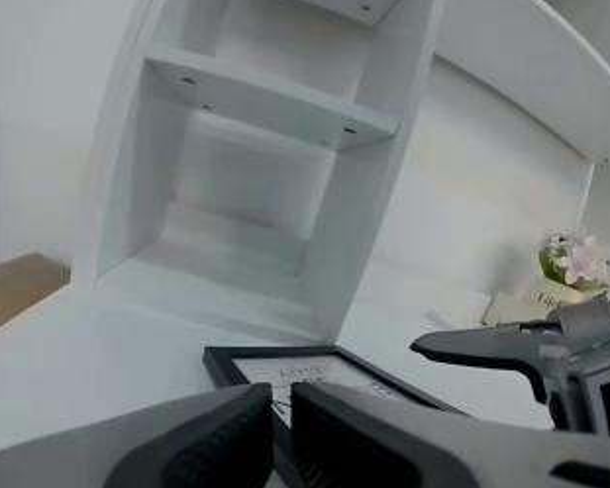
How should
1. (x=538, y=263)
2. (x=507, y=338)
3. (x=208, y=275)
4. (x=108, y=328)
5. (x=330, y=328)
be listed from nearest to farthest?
(x=507, y=338) < (x=108, y=328) < (x=330, y=328) < (x=208, y=275) < (x=538, y=263)

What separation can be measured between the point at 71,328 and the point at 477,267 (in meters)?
0.72

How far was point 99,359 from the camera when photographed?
7.35 inches

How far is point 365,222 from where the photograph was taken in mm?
300

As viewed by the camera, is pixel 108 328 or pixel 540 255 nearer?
pixel 108 328

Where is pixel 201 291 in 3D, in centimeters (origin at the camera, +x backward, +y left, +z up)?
(-33.7, 12.4, -5.7)

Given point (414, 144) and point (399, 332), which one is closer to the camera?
point (399, 332)

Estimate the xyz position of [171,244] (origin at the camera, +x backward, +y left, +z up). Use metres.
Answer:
(-0.453, 0.217, 0.000)

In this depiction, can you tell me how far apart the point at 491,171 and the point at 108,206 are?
69.3cm

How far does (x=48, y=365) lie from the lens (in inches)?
6.13

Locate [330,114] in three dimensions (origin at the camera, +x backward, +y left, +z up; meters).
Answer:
(-0.282, -0.027, 0.130)

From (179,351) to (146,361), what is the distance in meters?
0.03

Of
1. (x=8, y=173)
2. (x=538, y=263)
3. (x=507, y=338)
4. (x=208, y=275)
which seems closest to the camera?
(x=507, y=338)

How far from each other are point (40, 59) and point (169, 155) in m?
0.41

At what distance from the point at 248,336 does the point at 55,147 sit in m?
0.52

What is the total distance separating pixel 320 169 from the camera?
0.52 metres

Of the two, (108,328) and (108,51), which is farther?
(108,51)

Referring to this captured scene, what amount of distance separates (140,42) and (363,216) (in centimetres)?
28.2

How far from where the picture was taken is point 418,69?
268 mm

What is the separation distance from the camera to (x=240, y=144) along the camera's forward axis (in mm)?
491

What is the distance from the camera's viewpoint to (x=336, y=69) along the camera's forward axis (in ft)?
1.58

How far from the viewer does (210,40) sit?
1.298 ft

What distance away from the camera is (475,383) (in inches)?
14.17
